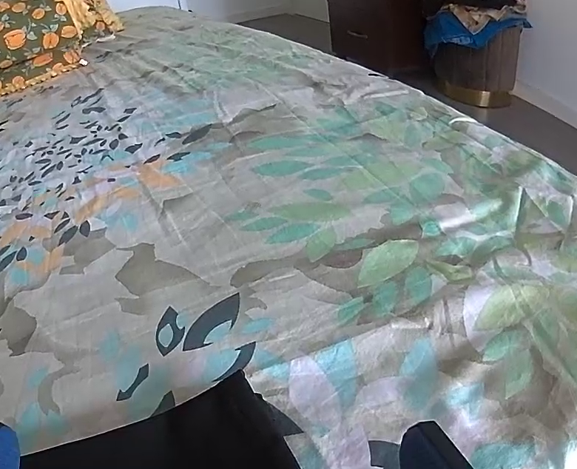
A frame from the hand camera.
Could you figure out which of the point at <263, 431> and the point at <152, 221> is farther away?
The point at <152, 221> is further.
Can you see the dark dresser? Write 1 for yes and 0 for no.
1
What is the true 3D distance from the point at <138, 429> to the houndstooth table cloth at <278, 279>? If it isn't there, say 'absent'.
absent
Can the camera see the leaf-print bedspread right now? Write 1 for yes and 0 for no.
1
